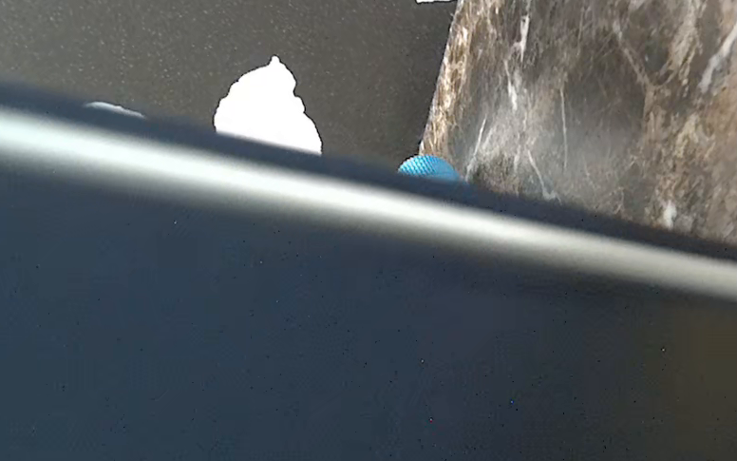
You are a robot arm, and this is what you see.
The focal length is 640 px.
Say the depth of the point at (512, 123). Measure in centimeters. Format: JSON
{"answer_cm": 32.8}

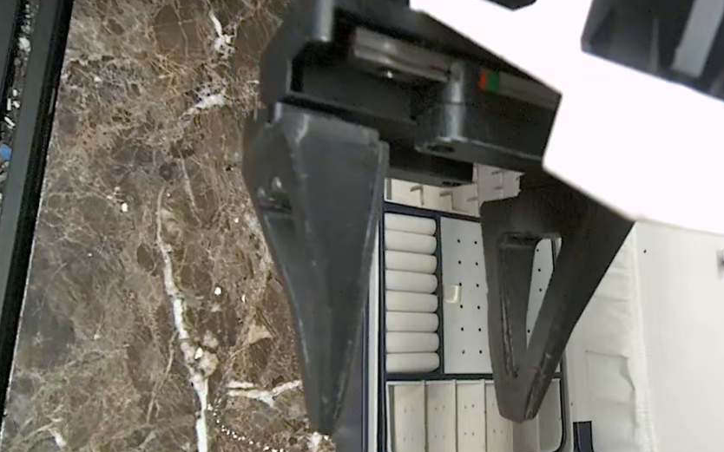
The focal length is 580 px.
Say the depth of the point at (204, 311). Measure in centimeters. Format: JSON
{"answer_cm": 42.1}

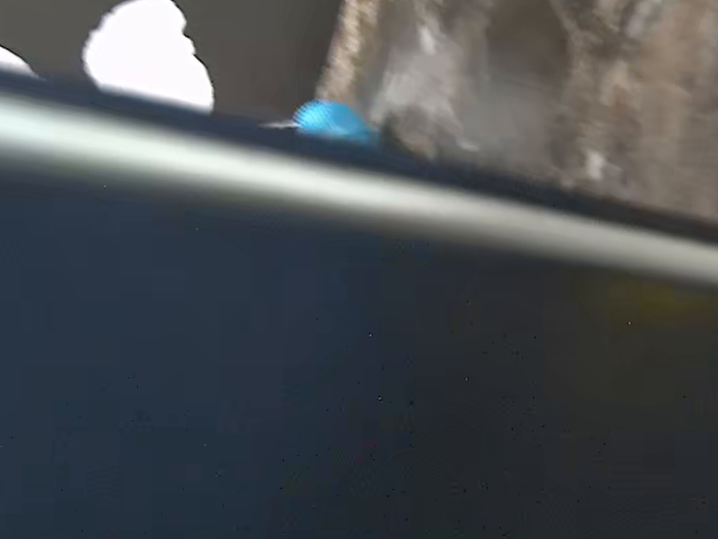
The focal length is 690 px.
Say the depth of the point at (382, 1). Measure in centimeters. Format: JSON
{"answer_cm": 37.7}

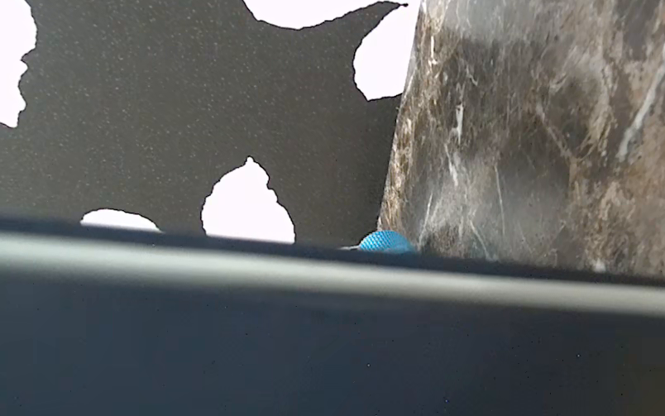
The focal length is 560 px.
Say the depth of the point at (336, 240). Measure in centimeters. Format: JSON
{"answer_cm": 54.8}

